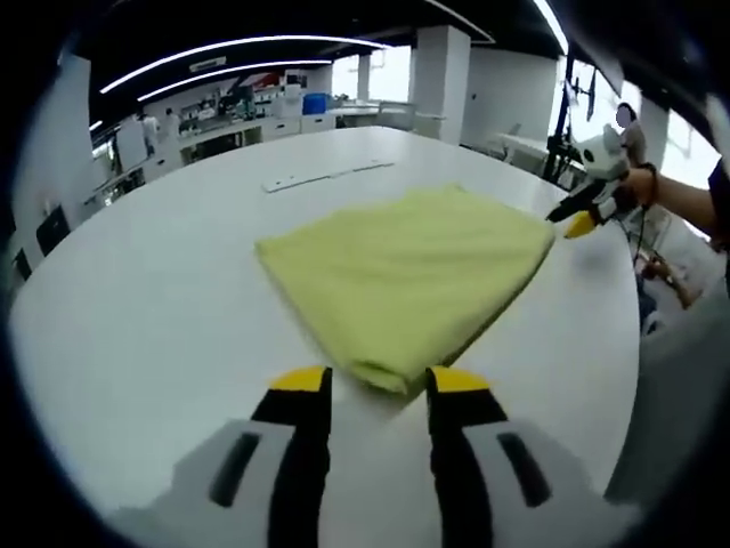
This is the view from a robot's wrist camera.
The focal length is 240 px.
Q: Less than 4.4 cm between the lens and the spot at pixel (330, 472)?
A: No
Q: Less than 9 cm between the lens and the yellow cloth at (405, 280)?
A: No
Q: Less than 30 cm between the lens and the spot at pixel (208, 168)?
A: No
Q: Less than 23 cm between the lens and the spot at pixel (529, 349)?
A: Yes
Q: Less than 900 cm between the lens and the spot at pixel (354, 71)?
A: Yes
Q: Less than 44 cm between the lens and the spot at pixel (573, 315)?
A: Yes
